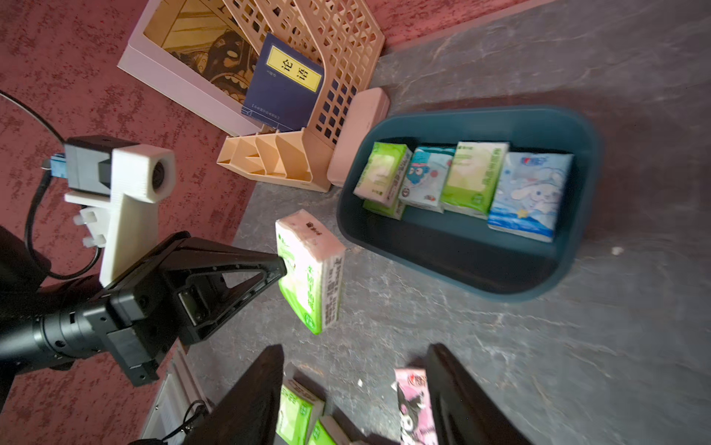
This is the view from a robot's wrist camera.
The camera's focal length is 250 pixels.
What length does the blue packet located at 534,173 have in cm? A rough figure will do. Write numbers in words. seven centimetres
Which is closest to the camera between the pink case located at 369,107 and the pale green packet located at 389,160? the pale green packet
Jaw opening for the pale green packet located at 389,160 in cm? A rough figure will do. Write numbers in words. five centimetres
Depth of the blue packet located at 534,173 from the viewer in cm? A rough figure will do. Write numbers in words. twenty-three centimetres
